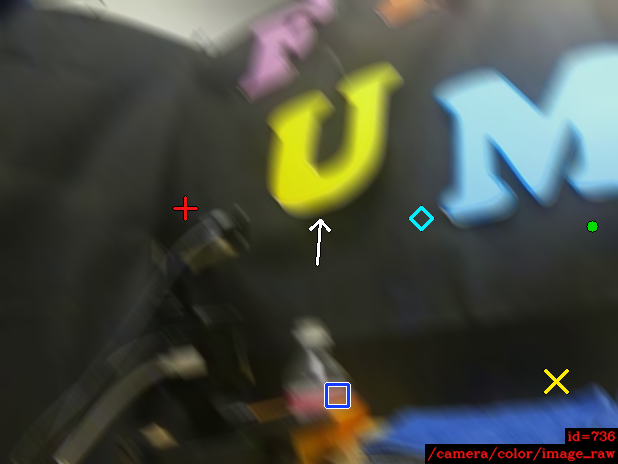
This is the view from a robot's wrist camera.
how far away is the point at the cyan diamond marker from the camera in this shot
The distance between the camera and the point at the cyan diamond marker comes out to 708 mm.

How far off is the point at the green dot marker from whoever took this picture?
In this image, the depth of the point at the green dot marker is roughly 529 mm.

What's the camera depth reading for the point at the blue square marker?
The depth of the point at the blue square marker is 355 mm.

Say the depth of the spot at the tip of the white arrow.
From the viewpoint of this photo, the spot at the tip of the white arrow is 836 mm away.

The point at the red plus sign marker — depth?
The estimated depth of the point at the red plus sign marker from the camera is 1081 mm.

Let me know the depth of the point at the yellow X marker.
Along the camera's viewing axis, the point at the yellow X marker is 518 mm out.

